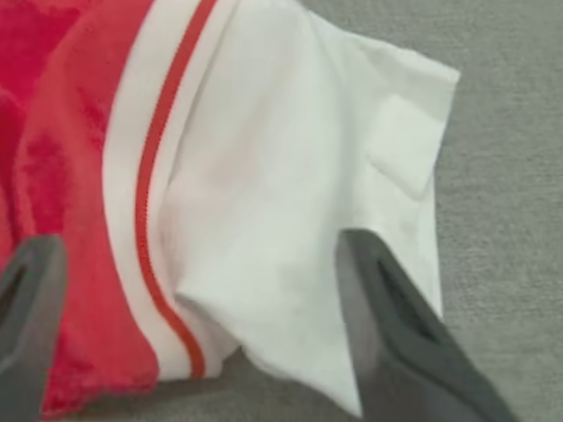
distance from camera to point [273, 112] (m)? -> ~0.154 m
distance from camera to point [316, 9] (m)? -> ~0.250 m
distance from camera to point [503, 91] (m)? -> ~0.233 m
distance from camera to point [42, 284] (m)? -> ~0.090 m
